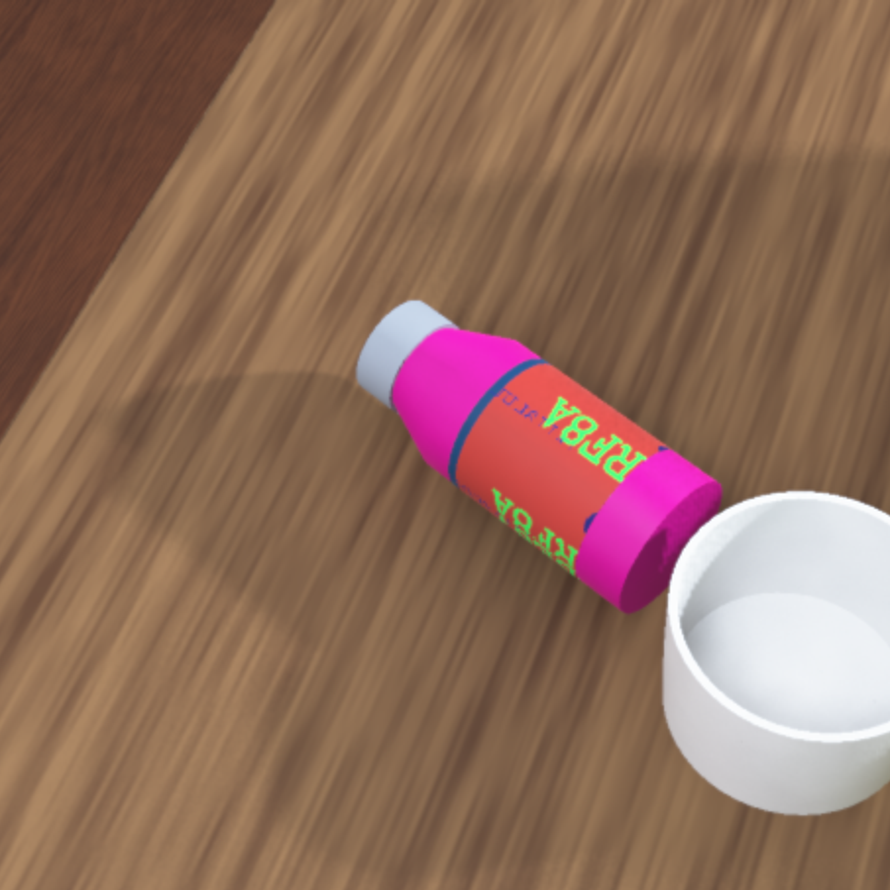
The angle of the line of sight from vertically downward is 36 deg.
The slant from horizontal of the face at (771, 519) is 88 deg.
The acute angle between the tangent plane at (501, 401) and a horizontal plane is 16 deg.
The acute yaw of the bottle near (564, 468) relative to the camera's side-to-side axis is 43 deg.
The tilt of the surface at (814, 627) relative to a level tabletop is 0 deg.
